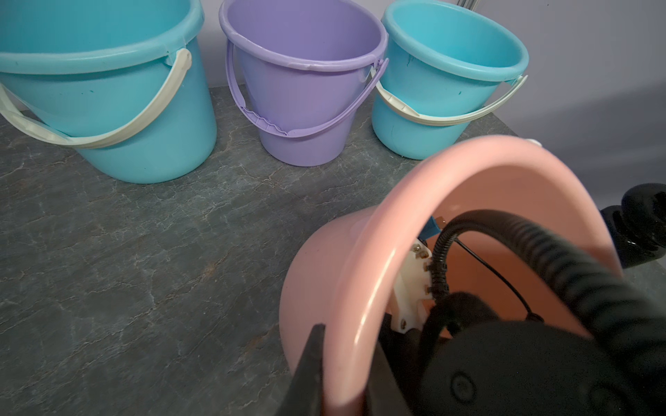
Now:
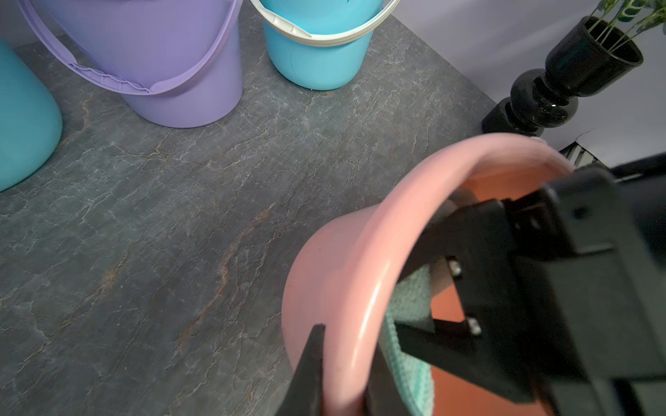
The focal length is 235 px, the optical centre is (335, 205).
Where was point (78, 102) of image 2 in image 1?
[227, 131]
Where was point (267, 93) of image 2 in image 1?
[363, 151]
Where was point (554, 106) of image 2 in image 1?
out of view
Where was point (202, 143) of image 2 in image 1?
[303, 180]
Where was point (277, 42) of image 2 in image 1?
[385, 114]
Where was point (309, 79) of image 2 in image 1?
[402, 148]
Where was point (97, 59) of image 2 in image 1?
[258, 105]
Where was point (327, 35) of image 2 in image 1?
[433, 116]
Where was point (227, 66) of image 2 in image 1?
[343, 126]
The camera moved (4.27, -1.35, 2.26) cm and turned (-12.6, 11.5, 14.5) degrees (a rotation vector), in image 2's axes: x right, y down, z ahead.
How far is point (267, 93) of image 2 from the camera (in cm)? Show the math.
Match in image 1: (363, 151)
Lens distortion: small, but non-square pixels can throw off triangulation
Depth ≈ 38.6 cm
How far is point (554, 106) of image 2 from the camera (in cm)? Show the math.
Match in image 1: out of view, so can't triangulate
Depth ≈ 36.2 cm
